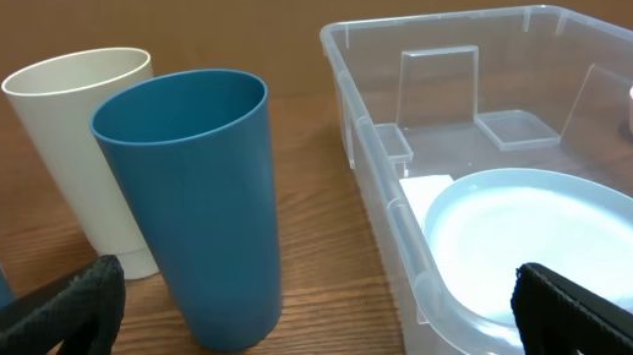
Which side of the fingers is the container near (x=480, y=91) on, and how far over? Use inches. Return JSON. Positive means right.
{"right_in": 7.6}
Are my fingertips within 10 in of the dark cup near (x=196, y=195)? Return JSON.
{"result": true}
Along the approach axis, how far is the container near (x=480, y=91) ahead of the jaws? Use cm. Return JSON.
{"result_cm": 39.1}
